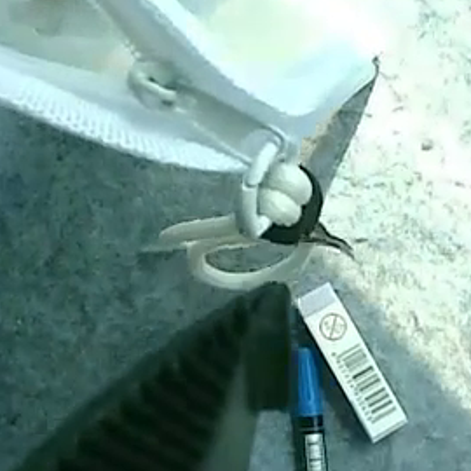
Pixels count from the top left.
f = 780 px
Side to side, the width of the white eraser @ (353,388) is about 1.5 cm.
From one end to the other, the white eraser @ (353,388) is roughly 5.9 cm.
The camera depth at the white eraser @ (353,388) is 28.6 cm.
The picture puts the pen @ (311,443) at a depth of 28.7 cm.
